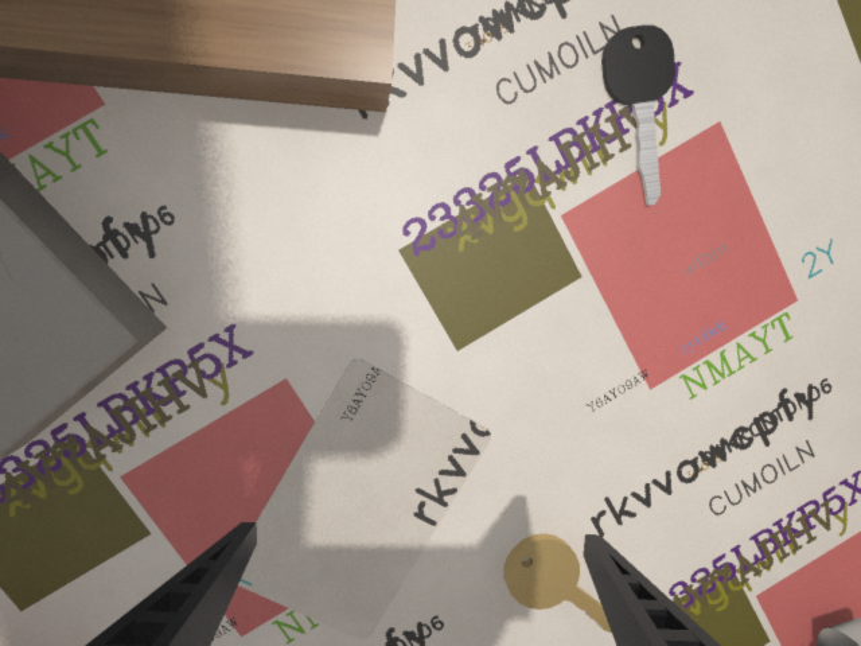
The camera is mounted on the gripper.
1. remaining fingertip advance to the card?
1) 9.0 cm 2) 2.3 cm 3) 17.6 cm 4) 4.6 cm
4
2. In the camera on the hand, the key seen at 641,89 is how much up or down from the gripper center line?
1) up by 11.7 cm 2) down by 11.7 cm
1
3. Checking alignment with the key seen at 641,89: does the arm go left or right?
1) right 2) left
1
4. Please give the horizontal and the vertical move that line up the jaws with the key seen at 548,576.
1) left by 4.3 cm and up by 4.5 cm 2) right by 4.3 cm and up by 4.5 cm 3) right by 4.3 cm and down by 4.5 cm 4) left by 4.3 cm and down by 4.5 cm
3
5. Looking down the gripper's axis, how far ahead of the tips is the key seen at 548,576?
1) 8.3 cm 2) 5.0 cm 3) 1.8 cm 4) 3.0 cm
2
